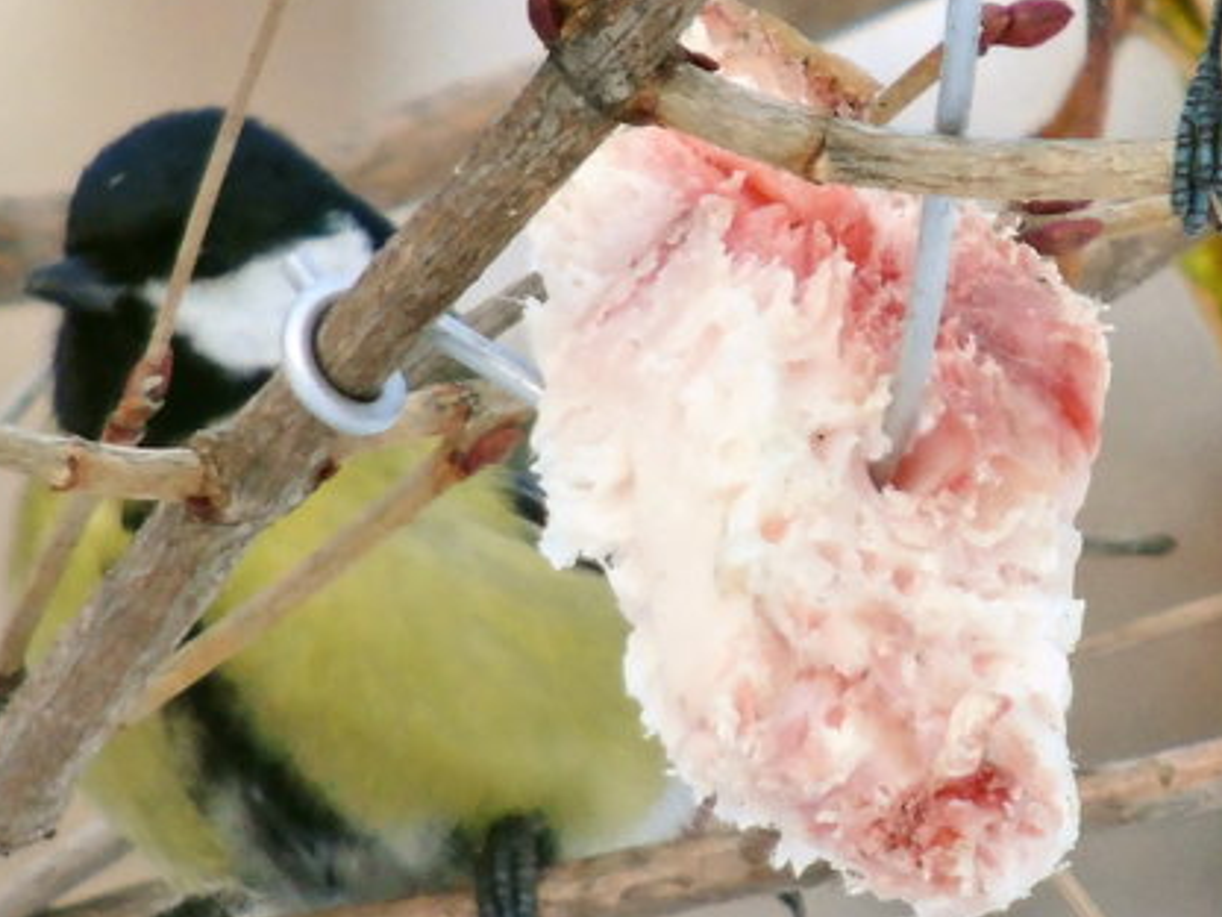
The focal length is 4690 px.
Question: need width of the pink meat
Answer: 5.1 cm

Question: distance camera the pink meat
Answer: 44.2 cm

